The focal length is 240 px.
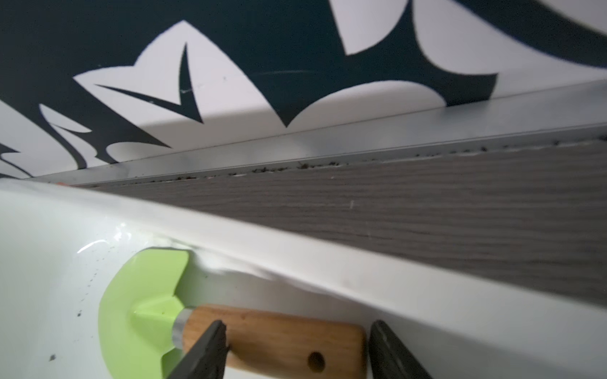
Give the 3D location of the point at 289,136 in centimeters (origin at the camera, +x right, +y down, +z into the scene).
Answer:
(-1.1, -3.5, 17.4)

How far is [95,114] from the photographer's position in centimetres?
19.6

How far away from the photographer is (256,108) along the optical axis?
16.3 centimetres

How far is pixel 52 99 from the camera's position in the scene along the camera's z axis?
0.19 m

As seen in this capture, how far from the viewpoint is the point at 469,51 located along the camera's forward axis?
11.1cm

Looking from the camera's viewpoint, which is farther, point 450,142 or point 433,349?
point 450,142

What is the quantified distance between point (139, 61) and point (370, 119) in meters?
0.14

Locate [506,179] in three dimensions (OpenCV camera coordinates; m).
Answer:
(0.086, -0.004, 0.103)

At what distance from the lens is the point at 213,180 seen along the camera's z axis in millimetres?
184

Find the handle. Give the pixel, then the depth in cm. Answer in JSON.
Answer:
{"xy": [279, 346], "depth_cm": 8.1}

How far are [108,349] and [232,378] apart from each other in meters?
0.11

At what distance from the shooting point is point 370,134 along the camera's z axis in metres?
0.15

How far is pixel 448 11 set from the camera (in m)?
0.10

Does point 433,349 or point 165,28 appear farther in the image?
point 165,28

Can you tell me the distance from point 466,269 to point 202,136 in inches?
7.69

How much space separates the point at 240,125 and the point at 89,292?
0.493ft

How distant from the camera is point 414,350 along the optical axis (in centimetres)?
9.1

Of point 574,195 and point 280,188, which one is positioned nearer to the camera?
point 574,195
